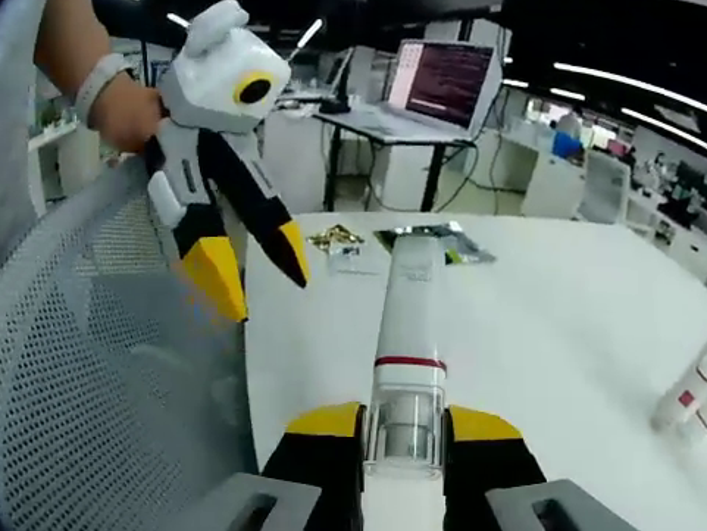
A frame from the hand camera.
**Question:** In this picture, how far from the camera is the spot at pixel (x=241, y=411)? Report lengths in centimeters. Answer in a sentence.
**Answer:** The distance between the lens and the spot at pixel (x=241, y=411) is 20.2 cm.

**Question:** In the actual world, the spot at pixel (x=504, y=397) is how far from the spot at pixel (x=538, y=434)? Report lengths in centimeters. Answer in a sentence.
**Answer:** The estimated distance from the spot at pixel (x=538, y=434) to the spot at pixel (x=504, y=397) is 4.6 cm.

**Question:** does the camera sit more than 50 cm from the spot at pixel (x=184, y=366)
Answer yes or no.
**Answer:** no

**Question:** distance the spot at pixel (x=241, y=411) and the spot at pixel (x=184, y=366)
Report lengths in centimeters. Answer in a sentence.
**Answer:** The vector from the spot at pixel (x=241, y=411) to the spot at pixel (x=184, y=366) has a length of 6.4 cm.

